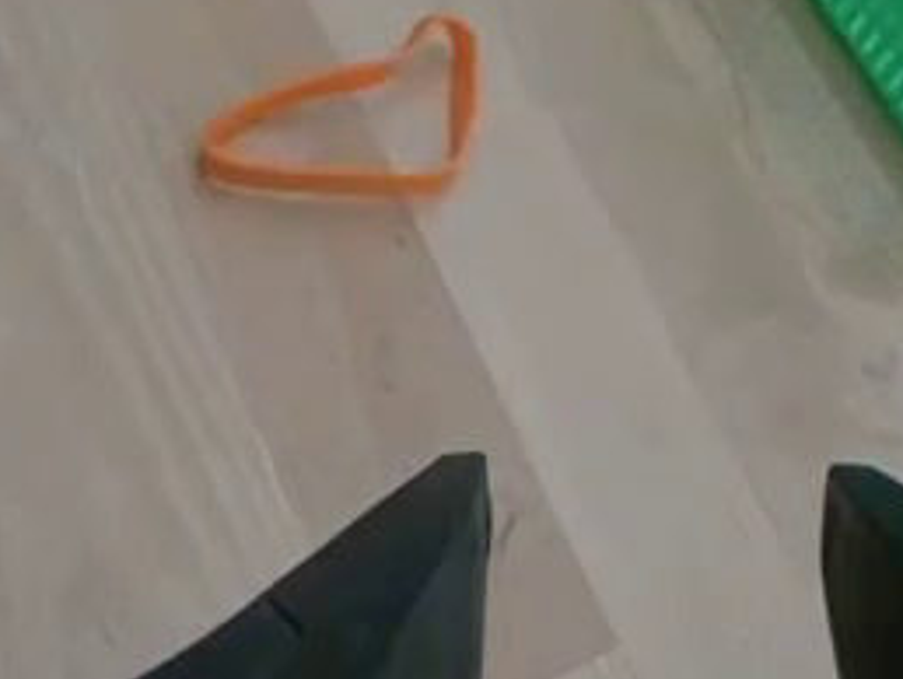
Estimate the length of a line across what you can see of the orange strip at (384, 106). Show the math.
Actual size ≈ 5.4 cm
Opposite edges: (236, 106), (477, 106)
Size in pixels = 477 - 236 = 241 px
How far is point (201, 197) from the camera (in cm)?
22.4
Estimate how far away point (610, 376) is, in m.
0.24
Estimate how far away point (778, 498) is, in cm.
24.5
